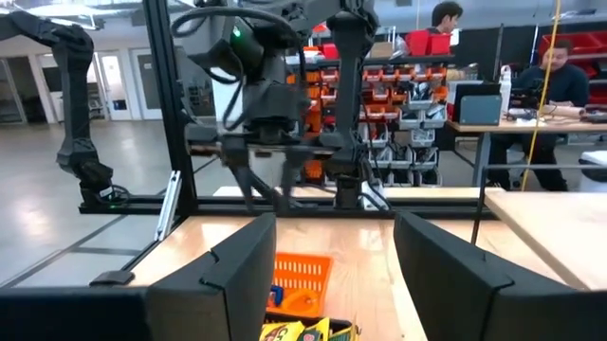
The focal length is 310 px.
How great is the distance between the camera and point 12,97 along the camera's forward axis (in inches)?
179.38

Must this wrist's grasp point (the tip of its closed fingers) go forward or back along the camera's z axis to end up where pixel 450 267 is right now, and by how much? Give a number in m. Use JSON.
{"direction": "back", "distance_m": 0.038}

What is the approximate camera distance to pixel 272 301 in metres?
0.406

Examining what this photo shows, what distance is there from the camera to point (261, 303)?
0.084 m

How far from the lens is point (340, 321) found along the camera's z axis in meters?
0.308

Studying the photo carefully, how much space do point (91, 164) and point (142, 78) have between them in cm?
452.2

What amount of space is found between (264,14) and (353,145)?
322 mm

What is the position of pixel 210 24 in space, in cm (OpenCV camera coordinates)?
(-9.8, -15.2, 31.2)

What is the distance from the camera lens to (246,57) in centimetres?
34.2

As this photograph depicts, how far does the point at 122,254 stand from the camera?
2.104 metres

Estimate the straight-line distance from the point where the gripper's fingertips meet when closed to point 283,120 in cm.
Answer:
25.0

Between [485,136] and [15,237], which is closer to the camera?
[485,136]

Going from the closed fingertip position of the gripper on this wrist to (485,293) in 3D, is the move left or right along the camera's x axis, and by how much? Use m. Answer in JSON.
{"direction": "right", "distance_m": 0.025}

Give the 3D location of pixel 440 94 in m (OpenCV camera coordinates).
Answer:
(0.905, -0.525, 2.044)

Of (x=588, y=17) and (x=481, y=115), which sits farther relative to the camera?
(x=588, y=17)

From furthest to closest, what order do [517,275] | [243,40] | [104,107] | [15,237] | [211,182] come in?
[104,107] > [211,182] > [15,237] > [243,40] > [517,275]

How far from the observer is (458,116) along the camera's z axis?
201.4 centimetres

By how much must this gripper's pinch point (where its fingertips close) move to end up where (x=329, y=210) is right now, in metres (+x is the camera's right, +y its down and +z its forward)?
(0.041, 0.063, 0.543)

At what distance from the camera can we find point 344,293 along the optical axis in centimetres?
43.1

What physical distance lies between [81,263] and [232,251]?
250.4 centimetres

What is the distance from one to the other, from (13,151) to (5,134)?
267 millimetres

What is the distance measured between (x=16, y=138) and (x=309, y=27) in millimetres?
6360

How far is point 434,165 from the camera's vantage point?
2.170 meters

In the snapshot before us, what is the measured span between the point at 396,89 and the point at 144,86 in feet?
13.146

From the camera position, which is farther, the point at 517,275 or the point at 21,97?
the point at 21,97

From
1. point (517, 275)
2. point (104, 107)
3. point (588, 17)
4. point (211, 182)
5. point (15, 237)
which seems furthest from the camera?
point (104, 107)

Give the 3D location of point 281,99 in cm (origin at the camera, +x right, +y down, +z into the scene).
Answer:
(-2.6, -7.9, 33.3)
